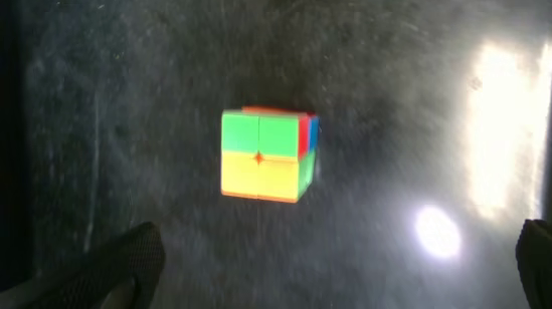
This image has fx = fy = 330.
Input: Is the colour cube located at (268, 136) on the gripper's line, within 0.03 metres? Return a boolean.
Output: False
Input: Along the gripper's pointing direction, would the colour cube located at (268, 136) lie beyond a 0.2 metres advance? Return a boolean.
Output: False
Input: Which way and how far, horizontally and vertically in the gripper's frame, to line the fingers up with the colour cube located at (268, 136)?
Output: Left 0.034 metres, then down 0.023 metres
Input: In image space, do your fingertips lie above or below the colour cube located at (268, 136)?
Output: Below
